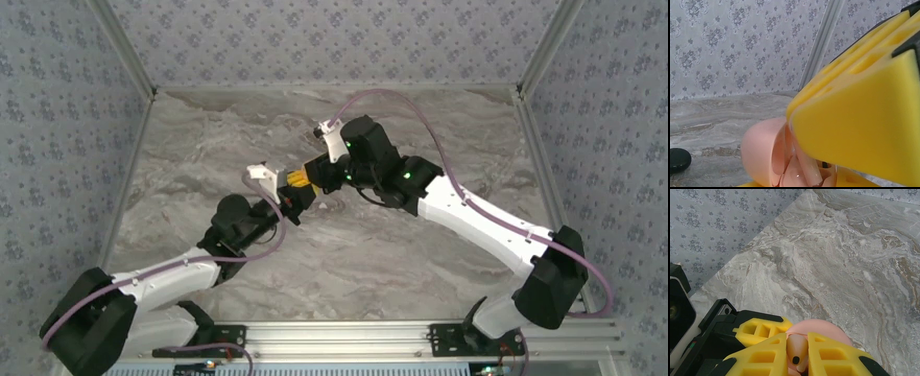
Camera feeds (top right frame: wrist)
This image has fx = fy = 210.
[INFO] camera range to the surface at [825, 105]: 2.1 in
[INFO] the black round puck at [675, 161] observed depth: 13.4 in
[INFO] the surface at [802, 62] camera distance: 34.0 in
[INFO] real distance the surface at [817, 9] to the black round puck at [675, 161]: 26.0 in
[INFO] Euclidean distance the surface at [695, 47] to the surface at [802, 62]: 17.1 in
